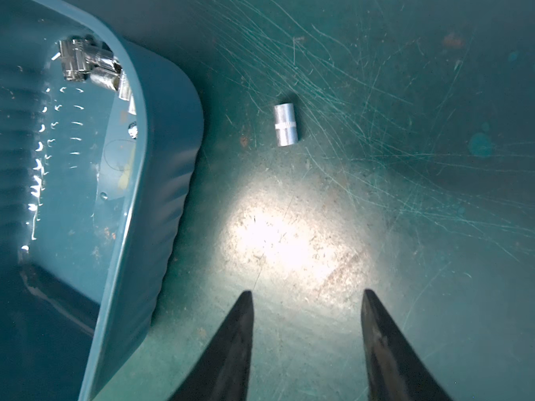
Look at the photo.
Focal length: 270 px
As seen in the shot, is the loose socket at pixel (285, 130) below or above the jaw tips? Above.
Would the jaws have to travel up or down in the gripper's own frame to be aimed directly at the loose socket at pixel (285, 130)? Up.
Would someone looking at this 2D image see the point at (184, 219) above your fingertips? Yes.
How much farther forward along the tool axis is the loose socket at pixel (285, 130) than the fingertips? About 8.7 centimeters.
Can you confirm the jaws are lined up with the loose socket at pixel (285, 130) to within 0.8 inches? No.
